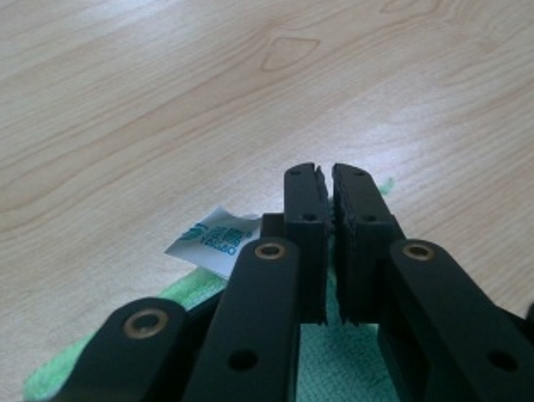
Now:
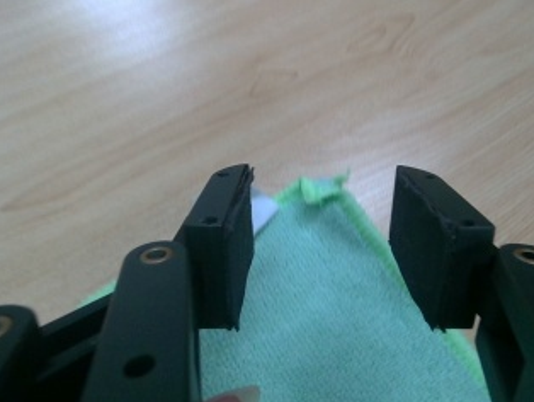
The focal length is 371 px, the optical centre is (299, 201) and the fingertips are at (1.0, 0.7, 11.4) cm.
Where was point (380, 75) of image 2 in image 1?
[422, 44]
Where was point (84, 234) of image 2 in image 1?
[55, 252]
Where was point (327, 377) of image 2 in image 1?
out of view
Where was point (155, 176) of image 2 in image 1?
[144, 176]
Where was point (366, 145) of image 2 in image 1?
[405, 136]
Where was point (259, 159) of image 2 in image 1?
[273, 154]
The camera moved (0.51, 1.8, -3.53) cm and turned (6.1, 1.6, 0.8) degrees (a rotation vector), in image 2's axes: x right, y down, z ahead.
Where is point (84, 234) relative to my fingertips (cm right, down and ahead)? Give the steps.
Same point in image 1: (55, 252)
Lens distortion: small
Corrected for the turn = (55, 252) rotated by (-6.1, -1.6, -0.8) degrees = (35, 298)
Shift in y = 298 - 234 = 64 px
Pixels from centre = 298 - 201 = 97 px
Depth = (focal length · move down - pixels from centre · move ahead) / shift = (371 · 1.8 - 97 · (-3.53)) / 64 = (667.8 - (-342.41)) / 64 = 1010.21 / 64 = 15.8 cm
Right of the camera = (x - centre x) · depth / focal length = (84 - 299) · 15.8 / 371 = -9.2 cm
Down from the camera = (y - centre y) · depth / focal length = (234 - 201) · 15.8 / 371 = 1.4 cm
Offset = (right, down, depth) - fingertips = (-9.2, 1.4, 15.8) - (1.0, 0.7, 11.4) = (-10.2, 0.7, 4.4) cm
Between the fingers? no
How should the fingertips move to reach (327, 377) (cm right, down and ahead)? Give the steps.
Same point in image 1: out of view, so can't triangulate
Estimated depth ≈ 13.6 cm
Right of the camera = (x - centre x) · depth / focal length = (327 - 299) · 13.6 / 371 = 1.0 cm
Down from the camera = (y - centre y) · depth / focal length = (377 - 201) · 13.6 / 371 = 6.5 cm
Offset = (right, down, depth) - fingertips = (1.0, 6.5, 13.6) - (1.0, 0.7, 11.4) = (0.0, 5.8, 2.2) cm
Between the fingers? no
